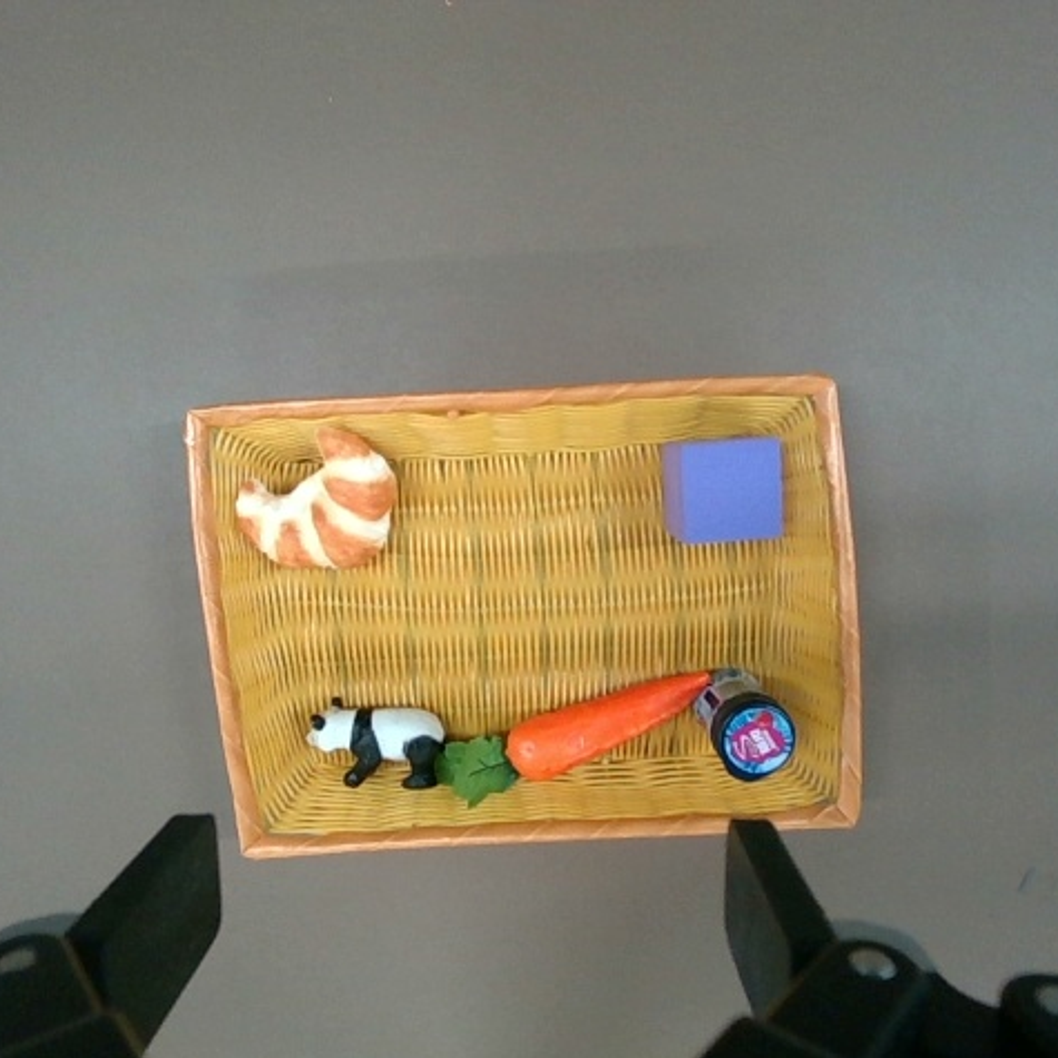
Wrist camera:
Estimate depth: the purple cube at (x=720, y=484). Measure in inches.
Around 20.6in.
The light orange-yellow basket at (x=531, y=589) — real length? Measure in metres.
Around 0.398m.
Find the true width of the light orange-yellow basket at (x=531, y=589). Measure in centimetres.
Around 27.8cm.
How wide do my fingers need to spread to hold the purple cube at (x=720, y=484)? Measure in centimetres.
Around 7.0cm.
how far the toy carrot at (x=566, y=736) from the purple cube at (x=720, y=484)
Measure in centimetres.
Around 19.2cm.
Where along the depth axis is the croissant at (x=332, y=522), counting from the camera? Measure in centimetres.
Around 53.8cm.
